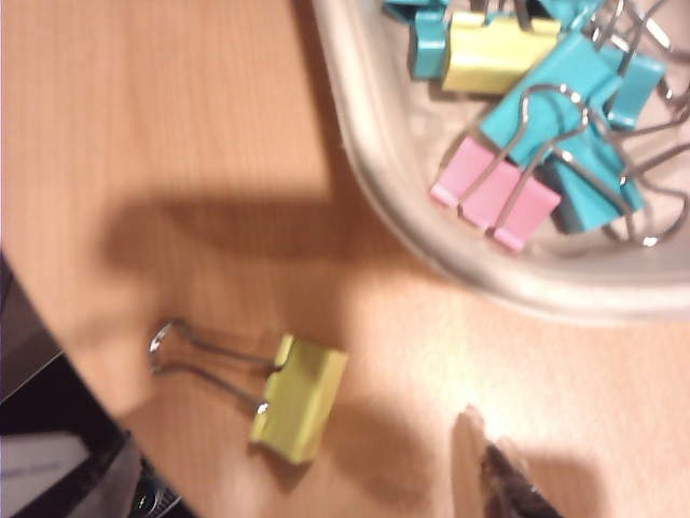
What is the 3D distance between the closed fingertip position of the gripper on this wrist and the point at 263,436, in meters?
0.027

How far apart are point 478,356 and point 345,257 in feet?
0.136

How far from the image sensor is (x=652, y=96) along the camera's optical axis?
125 millimetres

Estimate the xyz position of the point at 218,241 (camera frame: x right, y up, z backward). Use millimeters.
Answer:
(-36, 4, -132)

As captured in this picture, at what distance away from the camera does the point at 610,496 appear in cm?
11.3

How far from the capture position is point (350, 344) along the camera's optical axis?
12.4 cm

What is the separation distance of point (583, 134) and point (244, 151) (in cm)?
8.6

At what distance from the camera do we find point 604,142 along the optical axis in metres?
0.111

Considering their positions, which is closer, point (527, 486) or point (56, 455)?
point (527, 486)

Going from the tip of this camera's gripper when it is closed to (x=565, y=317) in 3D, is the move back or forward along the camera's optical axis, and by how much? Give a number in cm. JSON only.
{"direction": "back", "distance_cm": 2.1}

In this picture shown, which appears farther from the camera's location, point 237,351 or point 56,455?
point 56,455

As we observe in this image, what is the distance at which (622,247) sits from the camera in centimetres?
11.9

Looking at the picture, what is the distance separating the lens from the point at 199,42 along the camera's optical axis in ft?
0.469

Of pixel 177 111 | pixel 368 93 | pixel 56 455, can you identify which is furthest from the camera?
pixel 56 455

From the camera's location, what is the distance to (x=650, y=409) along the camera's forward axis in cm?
11.6

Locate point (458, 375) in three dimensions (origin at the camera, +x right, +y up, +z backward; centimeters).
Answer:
(2.6, -2.9, -12.1)

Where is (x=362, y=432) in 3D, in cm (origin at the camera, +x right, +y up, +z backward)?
(0.3, -4.3, -12.0)

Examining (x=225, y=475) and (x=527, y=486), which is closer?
(x=527, y=486)

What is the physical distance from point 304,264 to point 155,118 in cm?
6.1

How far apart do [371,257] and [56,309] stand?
8.5 centimetres

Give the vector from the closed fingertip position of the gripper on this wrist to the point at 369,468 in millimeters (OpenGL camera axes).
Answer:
(13, -14, -23)

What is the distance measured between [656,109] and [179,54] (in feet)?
0.426

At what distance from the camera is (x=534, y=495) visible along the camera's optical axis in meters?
0.082

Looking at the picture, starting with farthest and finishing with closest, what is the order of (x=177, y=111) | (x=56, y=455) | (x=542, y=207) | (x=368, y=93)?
(x=56, y=455), (x=177, y=111), (x=542, y=207), (x=368, y=93)

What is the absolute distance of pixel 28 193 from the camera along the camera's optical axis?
139 mm

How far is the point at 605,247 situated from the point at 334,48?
8.1cm

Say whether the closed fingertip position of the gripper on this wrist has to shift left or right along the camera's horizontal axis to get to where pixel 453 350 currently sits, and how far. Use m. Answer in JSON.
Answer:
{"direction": "right", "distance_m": 0.034}
